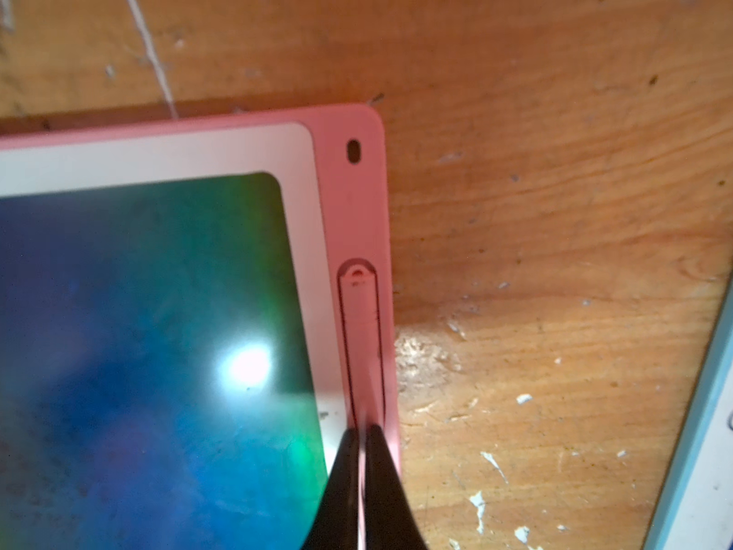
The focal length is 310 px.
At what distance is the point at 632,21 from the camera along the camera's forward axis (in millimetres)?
65

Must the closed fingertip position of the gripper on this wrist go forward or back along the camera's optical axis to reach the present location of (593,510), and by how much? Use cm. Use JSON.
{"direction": "forward", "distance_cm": 2.7}

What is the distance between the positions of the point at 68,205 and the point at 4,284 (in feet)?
0.093

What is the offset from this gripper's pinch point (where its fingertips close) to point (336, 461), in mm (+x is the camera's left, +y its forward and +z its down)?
(8, -17, -5)

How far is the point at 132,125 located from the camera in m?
0.067

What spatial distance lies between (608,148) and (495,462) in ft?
0.326

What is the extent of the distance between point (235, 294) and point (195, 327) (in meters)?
0.015

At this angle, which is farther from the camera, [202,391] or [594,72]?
[202,391]

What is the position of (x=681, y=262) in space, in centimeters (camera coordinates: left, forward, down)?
(-8.7, 8.5, -0.3)

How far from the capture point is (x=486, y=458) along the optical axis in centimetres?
11.1

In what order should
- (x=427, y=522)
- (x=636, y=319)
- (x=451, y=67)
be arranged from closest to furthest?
(x=451, y=67), (x=636, y=319), (x=427, y=522)

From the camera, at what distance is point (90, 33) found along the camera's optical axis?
62 mm

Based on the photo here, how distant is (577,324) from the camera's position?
0.300ft

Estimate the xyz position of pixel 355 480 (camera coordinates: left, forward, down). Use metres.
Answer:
(0.003, 0.074, 0.046)

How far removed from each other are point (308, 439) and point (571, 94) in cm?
11.4

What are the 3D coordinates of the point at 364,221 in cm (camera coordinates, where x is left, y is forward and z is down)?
(0.0, 7.7, -1.3)

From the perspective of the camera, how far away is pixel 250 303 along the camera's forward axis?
83mm

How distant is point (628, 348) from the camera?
0.095m

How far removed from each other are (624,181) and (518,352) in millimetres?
50

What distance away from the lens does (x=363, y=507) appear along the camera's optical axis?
7.4 cm

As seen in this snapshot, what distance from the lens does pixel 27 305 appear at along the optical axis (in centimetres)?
7.9

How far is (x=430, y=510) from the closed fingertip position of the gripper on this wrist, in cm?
5.0

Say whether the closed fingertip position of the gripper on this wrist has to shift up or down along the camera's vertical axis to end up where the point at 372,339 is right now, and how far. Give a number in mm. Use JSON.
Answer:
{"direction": "up", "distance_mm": 32}

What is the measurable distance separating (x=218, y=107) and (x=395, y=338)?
0.233ft

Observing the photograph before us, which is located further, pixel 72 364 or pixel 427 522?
pixel 427 522

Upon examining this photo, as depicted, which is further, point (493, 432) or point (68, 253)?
point (493, 432)

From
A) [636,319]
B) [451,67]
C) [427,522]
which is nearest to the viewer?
[451,67]
